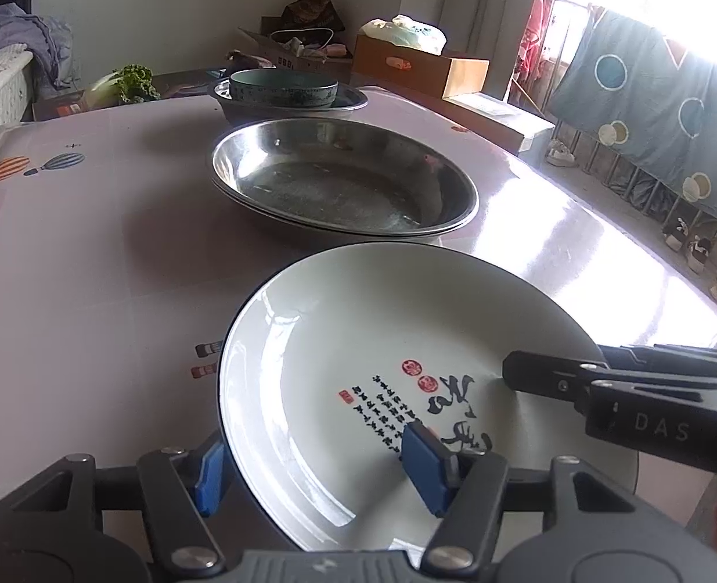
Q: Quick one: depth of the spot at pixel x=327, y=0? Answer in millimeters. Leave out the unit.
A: 1605
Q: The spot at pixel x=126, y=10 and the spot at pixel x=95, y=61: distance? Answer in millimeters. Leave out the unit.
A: 255
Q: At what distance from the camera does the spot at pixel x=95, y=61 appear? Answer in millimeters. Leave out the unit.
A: 1387
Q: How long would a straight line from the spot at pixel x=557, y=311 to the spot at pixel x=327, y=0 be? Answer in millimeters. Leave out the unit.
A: 1922
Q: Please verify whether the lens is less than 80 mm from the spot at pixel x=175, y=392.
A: Nope.
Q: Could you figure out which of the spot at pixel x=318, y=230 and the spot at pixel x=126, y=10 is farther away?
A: spot at pixel x=126, y=10
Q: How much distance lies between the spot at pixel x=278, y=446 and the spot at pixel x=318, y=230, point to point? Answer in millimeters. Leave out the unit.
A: 125
